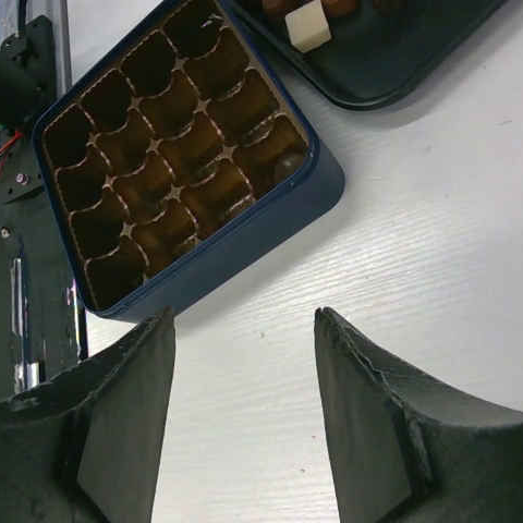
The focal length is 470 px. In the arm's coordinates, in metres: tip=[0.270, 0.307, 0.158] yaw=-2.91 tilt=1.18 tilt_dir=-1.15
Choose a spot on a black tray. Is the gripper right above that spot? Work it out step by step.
Black tray: pixel (367, 68)
Spot straight below the gripper: (352, 348)
Error right in the picture ≈ 0.022 m
Error up in the picture ≈ 0.184 m
Picture right, in the arm's axes = (cos(yaw), sin(yaw)) = (cos(-2.91), sin(-2.91)) = (-0.973, -0.230)
Picture up, in the arm's axes = (-sin(yaw), cos(yaw)) = (0.230, -0.973)
Move = error right × picture right + error up × picture up = 0.022 × (-0.973, -0.230) + 0.184 × (0.230, -0.973) = (0.021, -0.184) m
New position = tip + move = (0.270, 0.307) + (0.021, -0.184) = (0.291, 0.123) m
Length of the move = √(0.021² + (-0.184)²) = 0.185 m
Lined up (within 0.02 m)? 0.185 ≥ 0.02, so no
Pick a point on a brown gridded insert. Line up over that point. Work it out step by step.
Brown gridded insert: pixel (174, 142)
Spot straight below the gripper: (352, 348)
Error right in the picture ≈ -0.104 m
Error up in the picture ≈ 0.140 m
Picture right, in the arm's axes = (cos(yaw), sin(yaw)) = (cos(-2.91), sin(-2.91)) = (-0.973, -0.230)
Picture up, in the arm's axes = (-sin(yaw), cos(yaw)) = (0.230, -0.973)
Move = error right × picture right + error up × picture up = -0.104 × (-0.973, -0.230) + 0.140 × (0.230, -0.973) = (0.133, -0.112) m
New position = tip + move = (0.270, 0.307) + (0.133, -0.112) = (0.403, 0.195) m
Length of the move = √(0.133² + (-0.112)²) = 0.174 m
Lined up before moving (within 0.02 m)? 0.174 ≥ 0.02, so no
